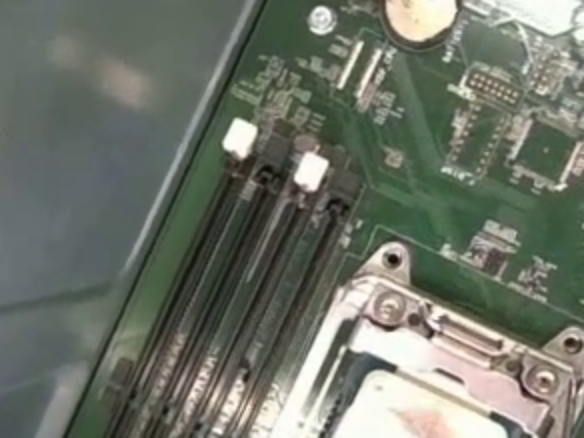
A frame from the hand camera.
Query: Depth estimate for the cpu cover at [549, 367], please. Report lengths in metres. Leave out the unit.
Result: 0.209
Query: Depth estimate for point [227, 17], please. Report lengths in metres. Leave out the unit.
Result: 0.210
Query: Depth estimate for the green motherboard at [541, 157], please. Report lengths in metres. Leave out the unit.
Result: 0.216
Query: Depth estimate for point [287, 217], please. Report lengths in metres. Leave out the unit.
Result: 0.221
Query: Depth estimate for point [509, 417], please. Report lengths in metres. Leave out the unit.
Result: 0.209
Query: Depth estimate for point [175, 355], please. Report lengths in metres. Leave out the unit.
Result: 0.228
